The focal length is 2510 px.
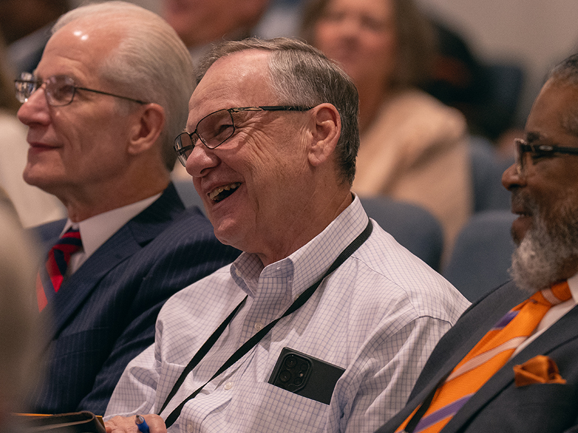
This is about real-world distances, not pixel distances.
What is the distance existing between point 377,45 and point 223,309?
12.2ft

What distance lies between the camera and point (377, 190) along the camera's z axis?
7839mm

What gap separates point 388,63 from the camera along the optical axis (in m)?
8.45

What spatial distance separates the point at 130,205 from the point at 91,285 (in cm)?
37

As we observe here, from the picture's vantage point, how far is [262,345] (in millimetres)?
4476

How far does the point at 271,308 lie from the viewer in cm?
456

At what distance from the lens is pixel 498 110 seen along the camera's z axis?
11344mm

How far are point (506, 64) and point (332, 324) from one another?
314 inches

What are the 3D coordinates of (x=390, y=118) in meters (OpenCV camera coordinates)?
(0.33, -0.32, 8.25)

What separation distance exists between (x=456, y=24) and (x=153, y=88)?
25.1 ft

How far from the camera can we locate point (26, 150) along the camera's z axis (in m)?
7.39

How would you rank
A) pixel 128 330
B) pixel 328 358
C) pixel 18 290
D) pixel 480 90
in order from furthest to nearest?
pixel 480 90 → pixel 128 330 → pixel 328 358 → pixel 18 290

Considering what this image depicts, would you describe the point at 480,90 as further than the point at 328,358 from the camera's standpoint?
Yes

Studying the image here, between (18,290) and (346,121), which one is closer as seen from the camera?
(18,290)

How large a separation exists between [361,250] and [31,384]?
2.37 m

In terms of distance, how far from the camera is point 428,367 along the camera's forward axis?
4228 millimetres

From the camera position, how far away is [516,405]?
3.66 m

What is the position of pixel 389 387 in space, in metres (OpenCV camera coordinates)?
(0.17, 0.29, 4.21)

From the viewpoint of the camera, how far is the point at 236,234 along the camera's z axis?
4.66m

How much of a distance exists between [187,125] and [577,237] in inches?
47.8

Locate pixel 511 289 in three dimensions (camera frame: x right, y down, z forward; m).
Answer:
(0.38, 0.13, 4.31)

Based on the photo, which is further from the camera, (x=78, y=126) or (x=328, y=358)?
(x=78, y=126)

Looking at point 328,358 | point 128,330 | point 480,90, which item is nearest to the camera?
point 328,358
